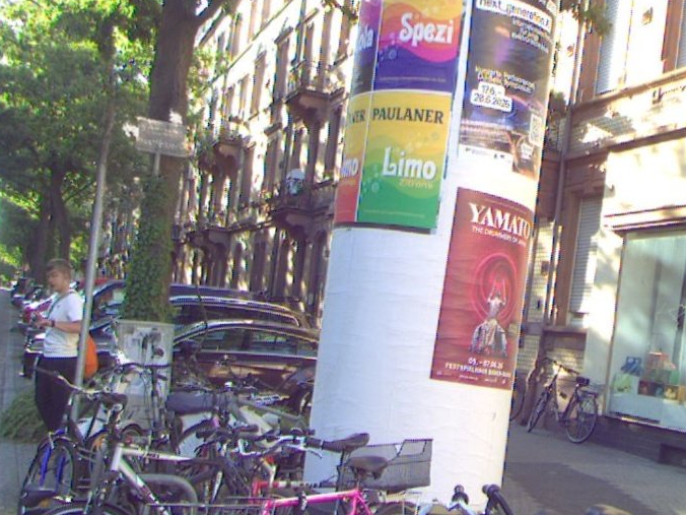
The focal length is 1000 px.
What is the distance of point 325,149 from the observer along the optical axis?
32227 mm

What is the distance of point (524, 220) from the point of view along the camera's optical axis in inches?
265

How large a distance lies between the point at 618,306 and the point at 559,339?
205cm

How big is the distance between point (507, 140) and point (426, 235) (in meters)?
0.82

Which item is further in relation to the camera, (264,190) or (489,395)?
(264,190)

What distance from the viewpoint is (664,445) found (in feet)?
43.0

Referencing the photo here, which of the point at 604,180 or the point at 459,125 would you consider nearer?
the point at 459,125

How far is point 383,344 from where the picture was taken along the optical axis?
6.48m

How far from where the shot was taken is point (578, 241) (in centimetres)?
1687

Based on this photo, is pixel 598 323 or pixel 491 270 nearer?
pixel 491 270

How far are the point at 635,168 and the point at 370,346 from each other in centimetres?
947

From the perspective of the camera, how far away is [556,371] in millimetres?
16554

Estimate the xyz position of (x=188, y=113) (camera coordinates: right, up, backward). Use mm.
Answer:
(-1753, 1583, -12155)

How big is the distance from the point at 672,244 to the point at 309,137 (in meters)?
20.9

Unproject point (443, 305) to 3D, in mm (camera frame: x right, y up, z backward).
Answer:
(660, -295, -6420)

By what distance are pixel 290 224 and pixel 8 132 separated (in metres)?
8.89

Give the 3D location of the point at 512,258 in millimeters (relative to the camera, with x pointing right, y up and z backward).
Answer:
(1151, -6, -6657)

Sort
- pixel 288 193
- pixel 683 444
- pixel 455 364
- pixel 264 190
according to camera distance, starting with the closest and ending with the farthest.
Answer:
pixel 455 364
pixel 683 444
pixel 288 193
pixel 264 190

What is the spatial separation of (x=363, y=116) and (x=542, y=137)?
124 centimetres

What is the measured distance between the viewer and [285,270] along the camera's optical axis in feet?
118

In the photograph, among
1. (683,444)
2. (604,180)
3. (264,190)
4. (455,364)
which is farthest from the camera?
(264,190)

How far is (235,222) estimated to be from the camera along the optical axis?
43.4m

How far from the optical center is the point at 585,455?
13.2 metres
